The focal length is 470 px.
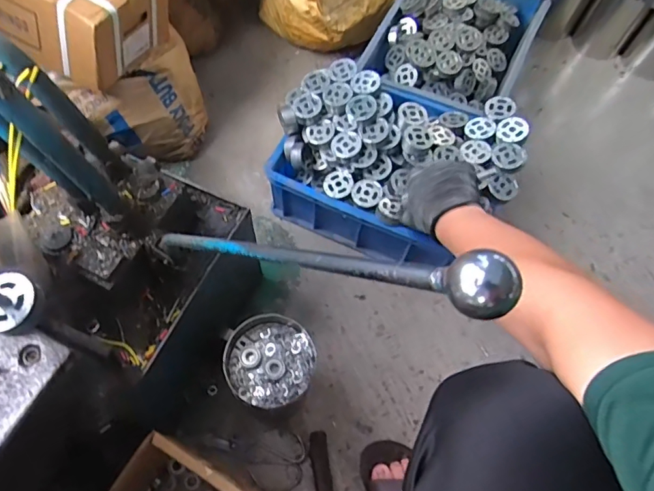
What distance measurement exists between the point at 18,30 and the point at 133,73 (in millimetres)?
196

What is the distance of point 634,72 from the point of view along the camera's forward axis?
1.224m

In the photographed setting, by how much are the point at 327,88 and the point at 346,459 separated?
0.642 metres

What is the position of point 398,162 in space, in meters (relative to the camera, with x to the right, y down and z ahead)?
(0.124, -0.147, 0.848)

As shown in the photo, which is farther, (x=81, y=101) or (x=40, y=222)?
(x=81, y=101)

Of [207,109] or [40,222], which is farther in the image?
[207,109]

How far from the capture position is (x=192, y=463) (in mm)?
582

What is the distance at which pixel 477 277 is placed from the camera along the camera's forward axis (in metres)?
0.195

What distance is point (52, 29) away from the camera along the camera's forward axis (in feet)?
2.473

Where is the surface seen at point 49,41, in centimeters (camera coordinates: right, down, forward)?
(-47.6, -34.9, 77.3)

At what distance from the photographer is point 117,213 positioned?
20.32 inches

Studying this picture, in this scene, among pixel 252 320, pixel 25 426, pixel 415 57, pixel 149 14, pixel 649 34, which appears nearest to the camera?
pixel 25 426

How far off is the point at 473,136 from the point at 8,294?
2.519 ft

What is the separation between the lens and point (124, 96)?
0.866 meters

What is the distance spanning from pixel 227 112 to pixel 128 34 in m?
0.332

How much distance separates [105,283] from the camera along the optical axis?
0.527m

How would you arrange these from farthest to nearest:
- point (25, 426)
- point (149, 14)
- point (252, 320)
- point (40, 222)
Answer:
point (149, 14) → point (252, 320) → point (40, 222) → point (25, 426)

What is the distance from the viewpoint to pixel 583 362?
0.352 m

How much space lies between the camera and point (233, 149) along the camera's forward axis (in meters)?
1.066

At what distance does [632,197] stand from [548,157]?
203mm

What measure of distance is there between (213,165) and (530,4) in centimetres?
80.1

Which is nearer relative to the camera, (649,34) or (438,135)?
(438,135)

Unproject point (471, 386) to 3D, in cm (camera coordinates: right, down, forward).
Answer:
(11.2, 11.1, 38.2)
